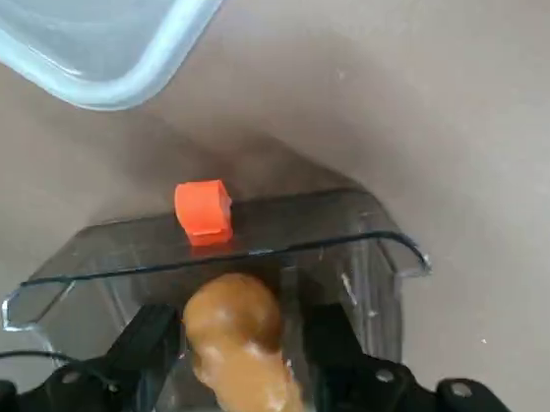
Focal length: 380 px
In this picture, how far from the camera is the orange handle? Tell me briefly. Answer none if you can't see it.
Answer:
The orange handle sits 11.9 centimeters from the camera.
What depth does the camera see pixel <218, 272> at? Tell me briefly.
Answer:
The camera depth at pixel <218, 272> is 16.2 centimeters.
